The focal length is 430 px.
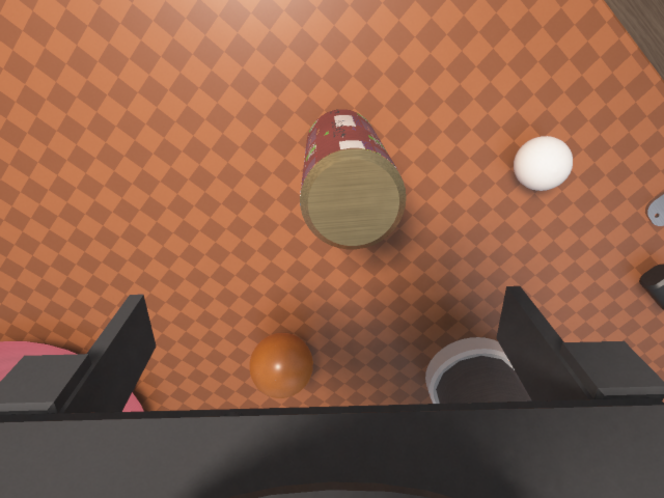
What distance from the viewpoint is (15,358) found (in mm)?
400

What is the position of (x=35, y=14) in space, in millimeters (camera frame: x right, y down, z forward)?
(-198, -157, 290)

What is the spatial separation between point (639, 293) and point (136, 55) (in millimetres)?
465

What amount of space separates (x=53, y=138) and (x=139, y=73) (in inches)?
3.37

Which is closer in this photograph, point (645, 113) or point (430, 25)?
point (430, 25)

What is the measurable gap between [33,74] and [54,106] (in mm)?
23

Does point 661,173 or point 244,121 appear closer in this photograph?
point 244,121

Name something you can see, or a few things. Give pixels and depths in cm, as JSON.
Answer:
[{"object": "ball", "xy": [543, 163], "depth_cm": 30.5}, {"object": "can", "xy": [350, 183], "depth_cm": 20.8}]

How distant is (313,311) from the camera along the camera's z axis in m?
0.400

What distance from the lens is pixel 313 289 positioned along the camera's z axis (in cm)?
38.9

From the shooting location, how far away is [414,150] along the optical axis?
337 mm

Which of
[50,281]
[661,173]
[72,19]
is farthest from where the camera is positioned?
[50,281]

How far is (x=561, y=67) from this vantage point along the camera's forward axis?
1.028ft

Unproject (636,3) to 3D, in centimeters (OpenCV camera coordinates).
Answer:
(68.9, -55.5, 98.2)

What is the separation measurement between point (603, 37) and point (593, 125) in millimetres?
61

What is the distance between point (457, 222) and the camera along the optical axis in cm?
36.4

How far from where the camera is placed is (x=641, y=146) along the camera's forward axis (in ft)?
1.116

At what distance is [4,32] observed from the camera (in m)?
0.294
